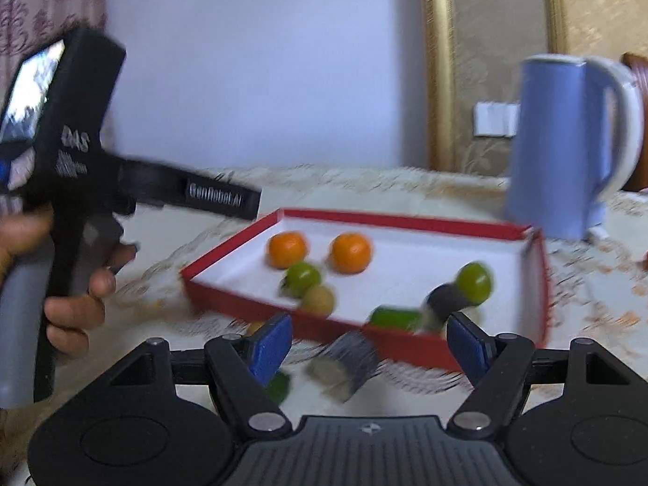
### Does the green fruit located at (473, 281) sit sideways between the orange located at (349, 249) and the image's right edge?
yes

### If the orange located at (349, 249) stays put and the blue kettle is nudged so they separate, which way is the blue kettle nudged, right or left, as the camera sees it?
right

### Claim one says the blue kettle is the smaller object; claim two says the orange located at (349, 249) is the smaller object. Which is right, claim two or claim one?
claim two

### Suppose the orange located at (349, 249) and the blue kettle traded containers that were each made to measure. Which would end up not fitting, the blue kettle or the orange located at (349, 249)?
the blue kettle

### If the image is revealed gradually from the bottom up, which of the green fruit located at (473, 281) or the blue kettle appears first?
the green fruit

